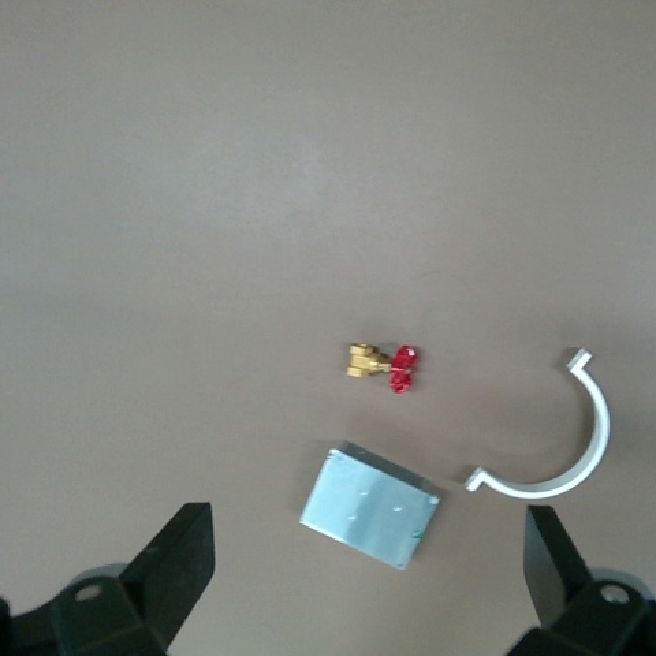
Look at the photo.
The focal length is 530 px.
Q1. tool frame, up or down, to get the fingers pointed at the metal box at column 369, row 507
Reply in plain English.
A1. It's down in the gripper's frame.

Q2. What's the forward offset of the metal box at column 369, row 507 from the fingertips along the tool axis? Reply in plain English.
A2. About 411 millimeters, forward only.

